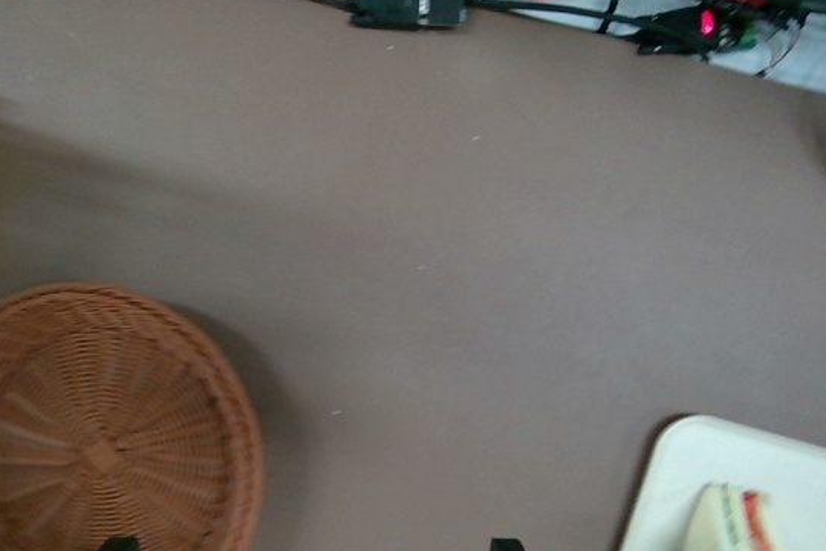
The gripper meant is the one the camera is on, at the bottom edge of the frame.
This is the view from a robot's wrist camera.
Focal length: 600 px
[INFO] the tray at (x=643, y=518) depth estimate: 49.2 cm.
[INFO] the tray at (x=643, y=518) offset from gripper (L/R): Right: 24.7 cm.
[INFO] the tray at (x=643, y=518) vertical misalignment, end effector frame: Down: 13.5 cm.
